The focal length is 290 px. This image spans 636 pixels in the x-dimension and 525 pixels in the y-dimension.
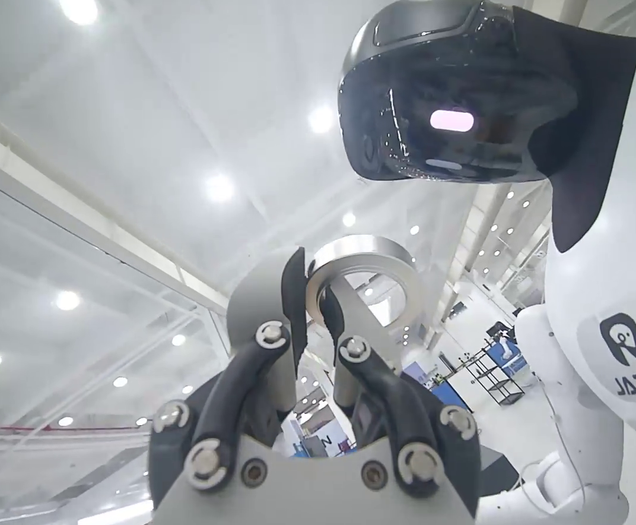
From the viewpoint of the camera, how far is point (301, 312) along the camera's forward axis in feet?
0.380

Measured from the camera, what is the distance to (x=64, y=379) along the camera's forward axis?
5179 millimetres

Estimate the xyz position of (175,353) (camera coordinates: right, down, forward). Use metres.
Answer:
(-3.162, 2.011, 6.085)

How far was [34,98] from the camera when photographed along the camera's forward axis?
284.9 centimetres

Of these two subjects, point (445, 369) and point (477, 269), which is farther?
point (477, 269)

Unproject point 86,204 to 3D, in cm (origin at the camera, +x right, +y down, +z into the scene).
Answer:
(-312.8, -78.7, 369.3)

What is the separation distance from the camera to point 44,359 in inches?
185.85

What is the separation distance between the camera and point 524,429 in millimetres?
3679

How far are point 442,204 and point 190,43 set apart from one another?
611.6cm

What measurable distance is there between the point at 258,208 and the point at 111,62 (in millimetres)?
2698

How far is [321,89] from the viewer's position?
4167 millimetres

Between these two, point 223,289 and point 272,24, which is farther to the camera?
point 223,289

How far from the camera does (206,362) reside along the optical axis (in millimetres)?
6686

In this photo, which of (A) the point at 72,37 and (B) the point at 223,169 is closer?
(A) the point at 72,37

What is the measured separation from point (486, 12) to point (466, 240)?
868.0cm

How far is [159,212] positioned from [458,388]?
23.642 feet

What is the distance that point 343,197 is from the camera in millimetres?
5699
